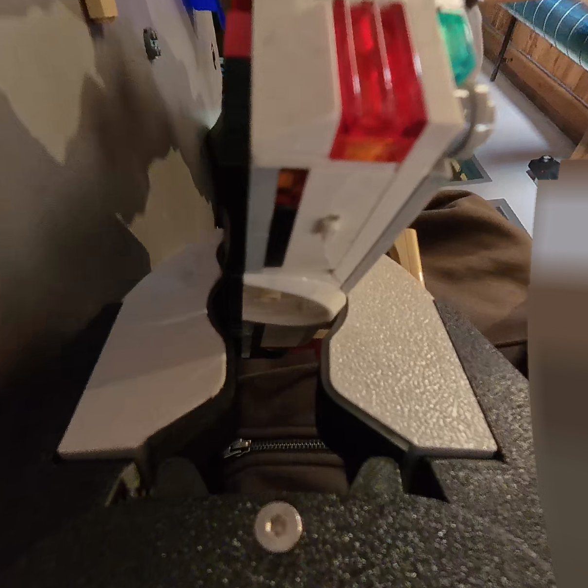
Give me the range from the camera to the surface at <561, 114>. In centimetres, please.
It's 304.9 centimetres away.
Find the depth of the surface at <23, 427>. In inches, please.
The depth is 2.6 inches.
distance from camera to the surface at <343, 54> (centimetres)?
Somewhere near 3.7 centimetres.
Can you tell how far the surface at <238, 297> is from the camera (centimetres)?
7.9 centimetres, roughly.
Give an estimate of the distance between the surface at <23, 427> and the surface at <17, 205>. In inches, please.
Just about 2.1 inches.
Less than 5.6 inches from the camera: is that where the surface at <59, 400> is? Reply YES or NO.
YES
